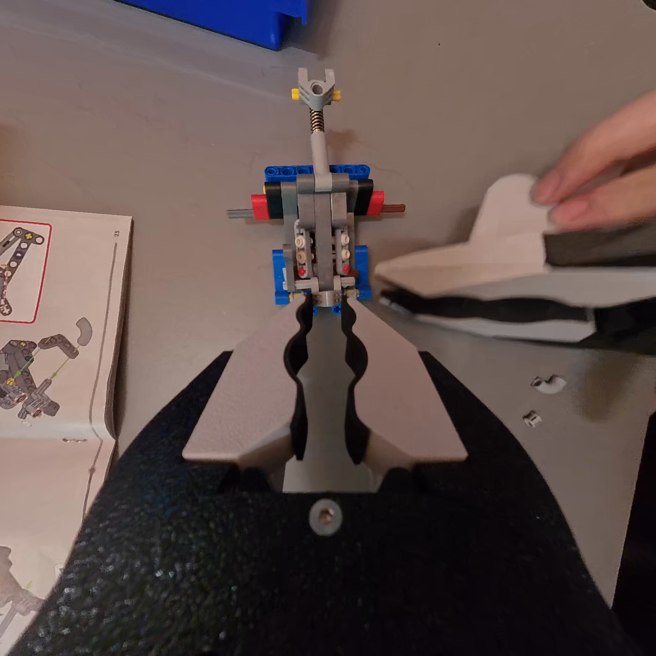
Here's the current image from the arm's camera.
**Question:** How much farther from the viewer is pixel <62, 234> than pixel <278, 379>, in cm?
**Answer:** 7.8 cm

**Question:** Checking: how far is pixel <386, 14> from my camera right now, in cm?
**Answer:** 18.4 cm

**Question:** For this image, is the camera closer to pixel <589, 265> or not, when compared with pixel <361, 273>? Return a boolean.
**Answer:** True

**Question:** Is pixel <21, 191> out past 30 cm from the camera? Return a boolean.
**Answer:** False

